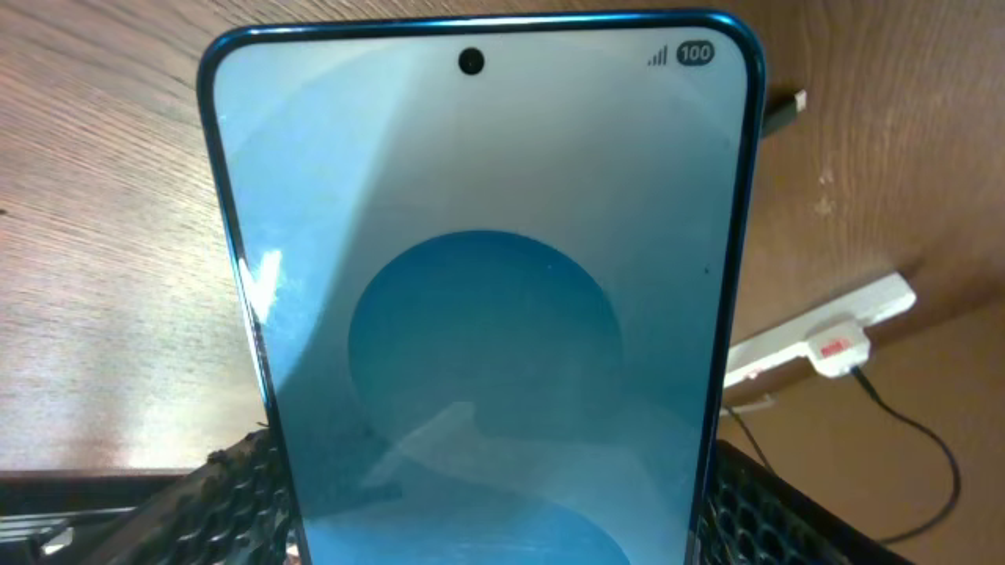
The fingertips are 118 mm off the table.
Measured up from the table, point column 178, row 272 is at 0 mm.
